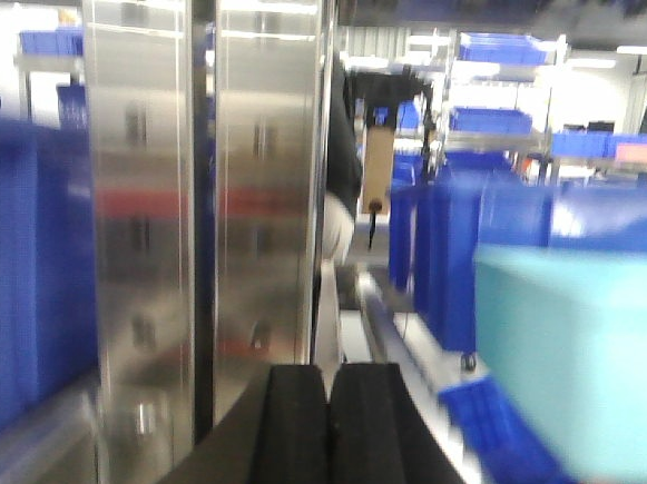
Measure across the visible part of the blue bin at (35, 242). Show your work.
Real size ≈ 14.0 cm
Endpoints: (35, 128), (35, 405)
Apparent size = 405 − 128 = 277 px
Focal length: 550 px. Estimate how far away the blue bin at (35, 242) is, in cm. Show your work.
Distance = focal length × real size ÷ apparent size = 550 × 14.0 ÷ 277 = 27.8 cm
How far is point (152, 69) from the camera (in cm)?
24.8
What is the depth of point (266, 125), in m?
0.258
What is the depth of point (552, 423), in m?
0.323
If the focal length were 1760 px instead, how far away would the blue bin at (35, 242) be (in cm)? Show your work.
Distance = focal length × real size ÷ apparent size = 1760 × 14.0 ÷ 277 = 89.0 cm
